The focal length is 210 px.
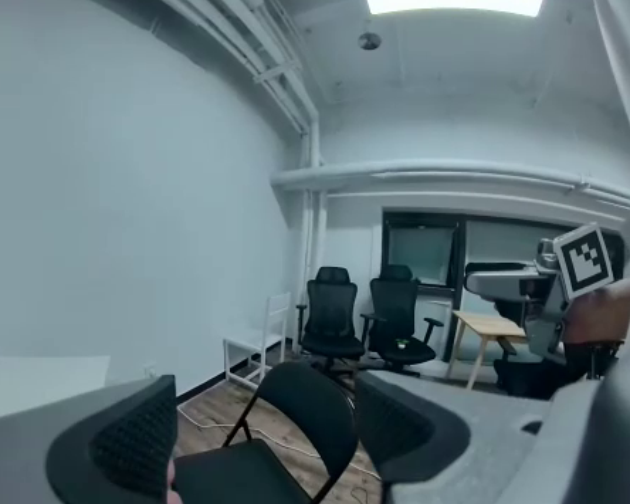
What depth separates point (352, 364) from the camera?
2.33 metres

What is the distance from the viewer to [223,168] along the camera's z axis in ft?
5.46

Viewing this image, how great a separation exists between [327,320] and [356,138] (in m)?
2.15

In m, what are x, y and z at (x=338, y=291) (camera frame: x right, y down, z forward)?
(0.261, 0.428, 2.316)

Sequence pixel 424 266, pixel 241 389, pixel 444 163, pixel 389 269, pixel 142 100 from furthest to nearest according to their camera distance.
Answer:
1. pixel 424 266
2. pixel 389 269
3. pixel 444 163
4. pixel 241 389
5. pixel 142 100

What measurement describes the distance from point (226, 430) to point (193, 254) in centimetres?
128.2

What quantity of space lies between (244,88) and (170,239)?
5.920ft

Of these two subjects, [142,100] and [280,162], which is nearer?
[142,100]

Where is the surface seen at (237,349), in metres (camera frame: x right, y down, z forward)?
(-0.741, 0.974, 1.861)

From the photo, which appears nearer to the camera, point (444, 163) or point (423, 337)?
point (444, 163)

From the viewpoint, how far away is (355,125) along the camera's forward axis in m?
2.54

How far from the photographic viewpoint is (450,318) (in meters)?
2.46

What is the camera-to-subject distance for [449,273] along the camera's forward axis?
8.690ft

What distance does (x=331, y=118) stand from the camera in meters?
2.63

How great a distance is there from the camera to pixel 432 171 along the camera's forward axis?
1923 millimetres

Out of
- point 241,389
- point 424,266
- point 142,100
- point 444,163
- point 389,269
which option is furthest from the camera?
point 424,266

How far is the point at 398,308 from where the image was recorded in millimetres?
2210

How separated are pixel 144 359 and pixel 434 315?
3033mm

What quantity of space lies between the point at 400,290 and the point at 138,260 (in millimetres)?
2372

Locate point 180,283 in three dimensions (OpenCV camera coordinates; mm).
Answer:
(-918, 205, 1262)

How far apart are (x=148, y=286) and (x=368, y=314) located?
1.73 meters

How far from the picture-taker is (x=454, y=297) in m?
2.46

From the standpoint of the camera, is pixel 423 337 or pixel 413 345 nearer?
pixel 413 345
